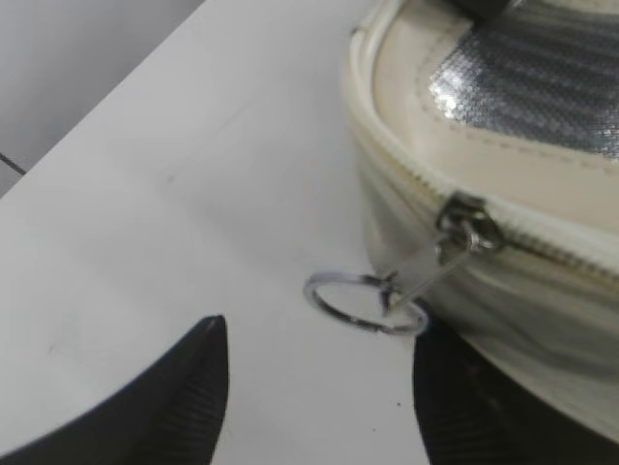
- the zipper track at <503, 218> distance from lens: 8 cm
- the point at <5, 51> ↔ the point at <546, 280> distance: 37 cm
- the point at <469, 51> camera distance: 10 cm
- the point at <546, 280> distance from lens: 9 cm
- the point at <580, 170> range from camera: 8 cm
